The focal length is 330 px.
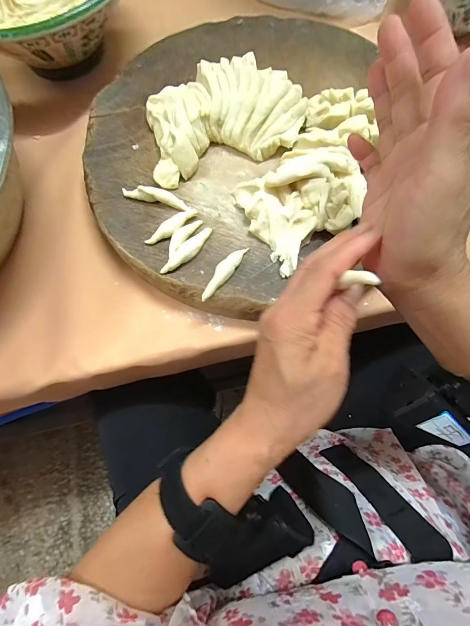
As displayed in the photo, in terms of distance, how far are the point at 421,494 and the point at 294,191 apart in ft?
0.970

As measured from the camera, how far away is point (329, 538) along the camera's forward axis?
0.812 feet

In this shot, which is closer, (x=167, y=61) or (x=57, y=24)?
(x=57, y=24)

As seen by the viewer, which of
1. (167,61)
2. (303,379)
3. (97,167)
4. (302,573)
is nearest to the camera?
(303,379)

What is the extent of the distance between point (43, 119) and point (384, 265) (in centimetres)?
43.3

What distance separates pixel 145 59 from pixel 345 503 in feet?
1.608

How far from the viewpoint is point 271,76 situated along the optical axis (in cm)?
32.2

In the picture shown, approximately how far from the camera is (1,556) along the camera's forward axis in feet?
2.873

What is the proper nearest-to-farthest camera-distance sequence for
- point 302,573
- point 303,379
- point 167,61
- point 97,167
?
point 303,379, point 302,573, point 97,167, point 167,61

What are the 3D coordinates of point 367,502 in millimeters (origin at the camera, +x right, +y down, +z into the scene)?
(112, 160, 276)

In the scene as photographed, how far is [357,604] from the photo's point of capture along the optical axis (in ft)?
0.597

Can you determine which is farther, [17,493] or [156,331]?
[17,493]

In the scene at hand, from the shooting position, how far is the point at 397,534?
0.250m

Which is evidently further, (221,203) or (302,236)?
(221,203)

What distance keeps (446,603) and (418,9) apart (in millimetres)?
312

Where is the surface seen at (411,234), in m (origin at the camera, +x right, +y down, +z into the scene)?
(0.092, -0.041, 0.170)

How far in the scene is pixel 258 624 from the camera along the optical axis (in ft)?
0.585

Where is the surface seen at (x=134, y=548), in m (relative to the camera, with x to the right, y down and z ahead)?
(-0.063, 0.148, 0.205)

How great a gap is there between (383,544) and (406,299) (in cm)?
18.4

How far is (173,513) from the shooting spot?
0.203m

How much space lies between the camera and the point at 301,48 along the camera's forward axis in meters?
0.368

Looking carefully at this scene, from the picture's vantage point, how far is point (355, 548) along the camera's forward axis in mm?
238

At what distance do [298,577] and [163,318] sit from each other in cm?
23.4
